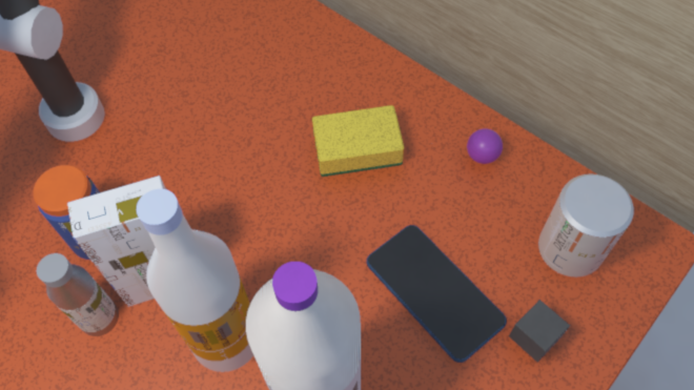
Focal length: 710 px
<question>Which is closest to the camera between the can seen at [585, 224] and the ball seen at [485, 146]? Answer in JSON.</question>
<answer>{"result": "can"}</answer>
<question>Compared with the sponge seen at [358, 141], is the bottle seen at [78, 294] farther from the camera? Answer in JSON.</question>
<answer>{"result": false}</answer>
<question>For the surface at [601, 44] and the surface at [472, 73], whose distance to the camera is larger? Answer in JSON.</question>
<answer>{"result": "surface at [472, 73]"}</answer>
